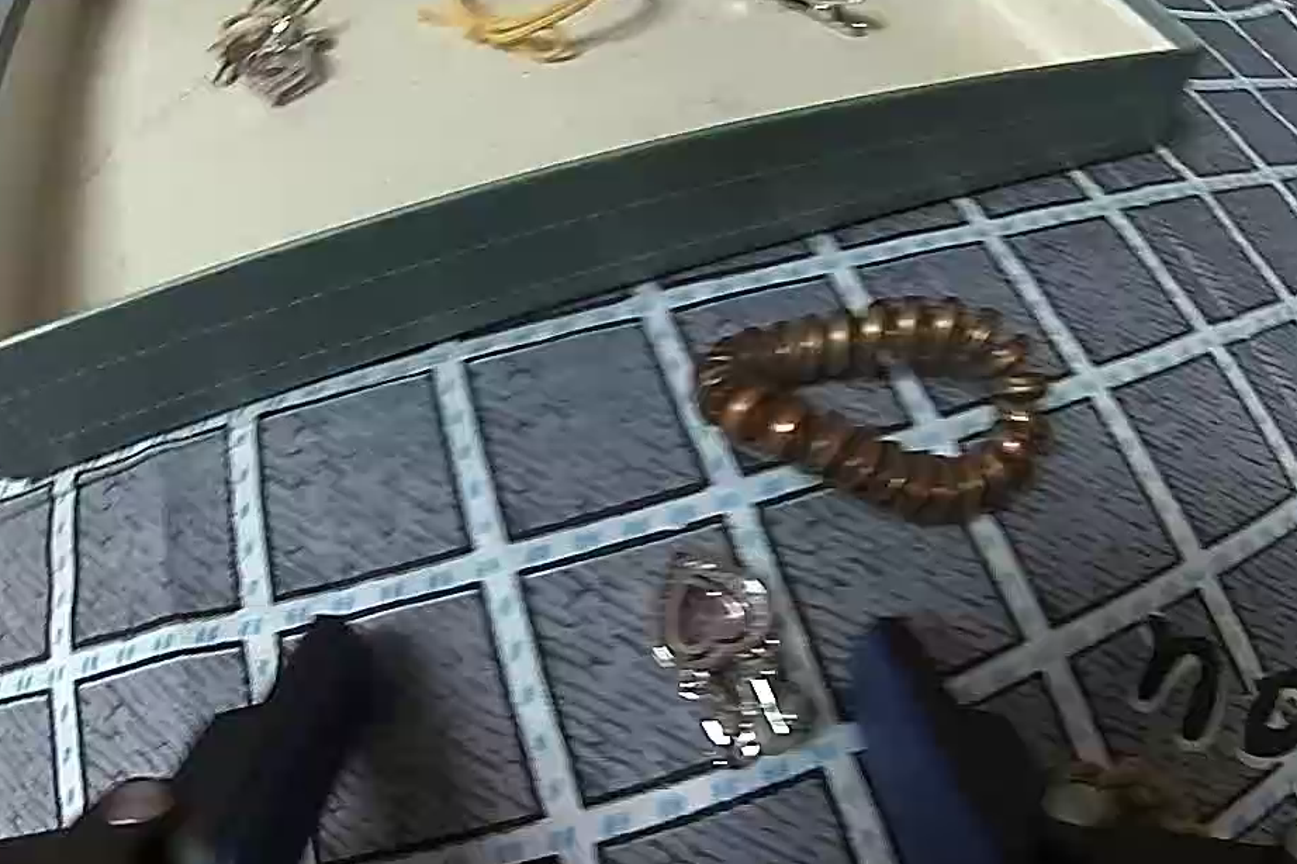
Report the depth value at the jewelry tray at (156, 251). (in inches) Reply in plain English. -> The camera is separated from the jewelry tray at (156, 251) by 6.7 in.
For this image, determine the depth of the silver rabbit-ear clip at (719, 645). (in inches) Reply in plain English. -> From the lens, the silver rabbit-ear clip at (719, 645) is about 4.8 in away.
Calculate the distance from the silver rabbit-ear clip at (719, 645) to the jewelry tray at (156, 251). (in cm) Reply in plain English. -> The segment joining the silver rabbit-ear clip at (719, 645) and the jewelry tray at (156, 251) has a length of 14.1 cm.
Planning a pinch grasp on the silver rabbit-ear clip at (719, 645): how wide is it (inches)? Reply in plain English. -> The width across the silver rabbit-ear clip at (719, 645) works out to 0.7 in.
